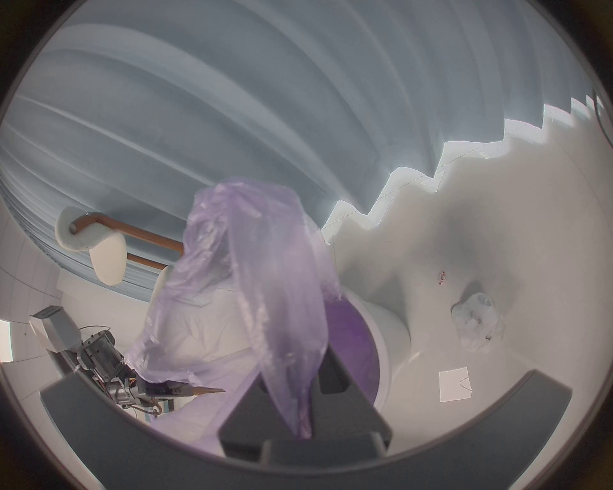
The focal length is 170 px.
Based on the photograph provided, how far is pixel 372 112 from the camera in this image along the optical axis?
10.96 inches

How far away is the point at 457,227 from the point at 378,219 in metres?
0.22

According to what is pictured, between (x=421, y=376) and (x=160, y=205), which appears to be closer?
(x=421, y=376)

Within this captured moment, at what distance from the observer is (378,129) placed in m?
0.32

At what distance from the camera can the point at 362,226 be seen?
1.619 feet

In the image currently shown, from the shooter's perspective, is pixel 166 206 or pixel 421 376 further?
pixel 166 206

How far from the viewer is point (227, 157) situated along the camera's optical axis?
326 mm

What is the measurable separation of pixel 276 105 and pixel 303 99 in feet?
0.19

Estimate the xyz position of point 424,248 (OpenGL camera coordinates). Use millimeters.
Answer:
(282, -6, -342)

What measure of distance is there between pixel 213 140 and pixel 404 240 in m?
0.51

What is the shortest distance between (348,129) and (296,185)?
20.1 centimetres

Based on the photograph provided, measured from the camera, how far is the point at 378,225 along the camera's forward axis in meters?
0.46

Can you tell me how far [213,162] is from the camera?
31.7cm

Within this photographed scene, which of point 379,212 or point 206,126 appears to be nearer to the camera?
point 206,126

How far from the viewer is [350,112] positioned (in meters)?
0.28

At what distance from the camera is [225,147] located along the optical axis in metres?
0.31

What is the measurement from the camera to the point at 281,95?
222 millimetres

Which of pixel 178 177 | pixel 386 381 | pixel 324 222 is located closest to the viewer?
pixel 386 381

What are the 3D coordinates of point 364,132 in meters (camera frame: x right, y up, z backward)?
(0.136, 0.265, -0.329)

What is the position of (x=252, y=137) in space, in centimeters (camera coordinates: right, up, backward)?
(-12.6, 25.1, -33.2)

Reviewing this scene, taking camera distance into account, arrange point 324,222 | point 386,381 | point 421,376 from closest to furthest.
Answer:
point 386,381
point 421,376
point 324,222

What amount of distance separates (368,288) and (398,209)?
0.778 ft

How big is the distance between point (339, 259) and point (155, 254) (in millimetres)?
689
